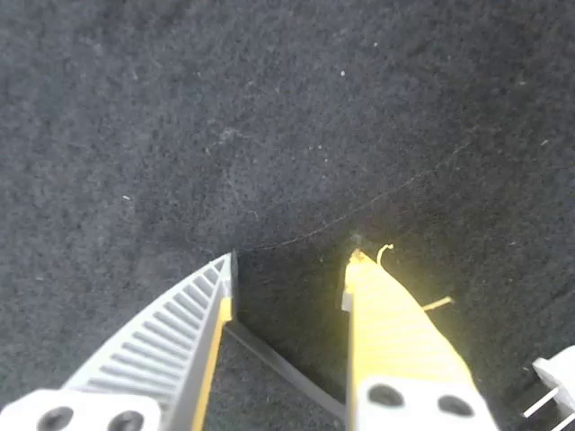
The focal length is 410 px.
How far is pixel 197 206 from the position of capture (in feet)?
0.431

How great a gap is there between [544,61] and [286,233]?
9.7 cm

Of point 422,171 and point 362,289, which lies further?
point 422,171

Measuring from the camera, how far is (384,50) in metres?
0.126

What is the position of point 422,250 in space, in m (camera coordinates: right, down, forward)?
(0.048, 0.014, 0.136)

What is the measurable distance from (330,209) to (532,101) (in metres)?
0.072

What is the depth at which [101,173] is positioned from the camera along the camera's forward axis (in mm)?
131

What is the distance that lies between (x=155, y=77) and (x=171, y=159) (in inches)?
1.00

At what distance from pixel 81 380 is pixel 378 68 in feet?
0.372

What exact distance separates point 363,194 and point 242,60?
5.7 centimetres

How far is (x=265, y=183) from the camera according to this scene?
0.431ft

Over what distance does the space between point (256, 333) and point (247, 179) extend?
0.053 meters

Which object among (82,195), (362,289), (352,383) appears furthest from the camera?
(82,195)

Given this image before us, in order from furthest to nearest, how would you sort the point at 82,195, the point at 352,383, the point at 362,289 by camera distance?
1. the point at 82,195
2. the point at 362,289
3. the point at 352,383

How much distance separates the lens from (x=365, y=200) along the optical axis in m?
0.133

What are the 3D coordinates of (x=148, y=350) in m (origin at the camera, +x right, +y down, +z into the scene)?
(-0.027, 0.030, 0.088)

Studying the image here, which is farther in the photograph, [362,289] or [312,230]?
[312,230]

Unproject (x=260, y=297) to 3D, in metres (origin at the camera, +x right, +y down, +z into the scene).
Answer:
(-0.005, 0.030, 0.138)

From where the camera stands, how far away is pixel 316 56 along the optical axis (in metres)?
0.126

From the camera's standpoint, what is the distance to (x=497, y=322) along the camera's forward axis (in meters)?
0.141

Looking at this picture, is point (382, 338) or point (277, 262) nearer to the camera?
point (382, 338)

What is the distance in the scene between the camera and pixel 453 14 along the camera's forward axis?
0.407ft

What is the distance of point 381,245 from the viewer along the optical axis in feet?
0.445
